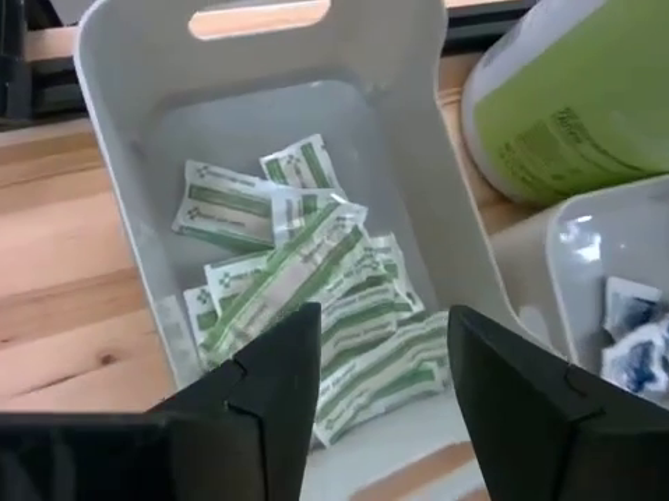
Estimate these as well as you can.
What's nearer the fingertips, the white packet located at <298, 166> or the narrow green-white packet located at <330, 244>?
=> the narrow green-white packet
